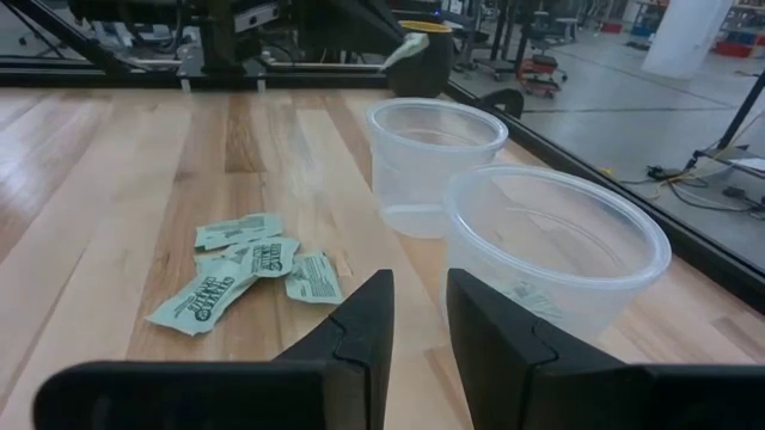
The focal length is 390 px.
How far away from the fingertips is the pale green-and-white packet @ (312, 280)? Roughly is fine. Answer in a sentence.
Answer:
The separation between the fingertips and the pale green-and-white packet @ (312, 280) measures 167 mm.
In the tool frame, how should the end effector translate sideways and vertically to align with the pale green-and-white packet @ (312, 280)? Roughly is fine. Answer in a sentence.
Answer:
The alignment correction needed for the pale green-and-white packet @ (312, 280) in gripper coordinates is 58 mm to the left and 77 mm down.
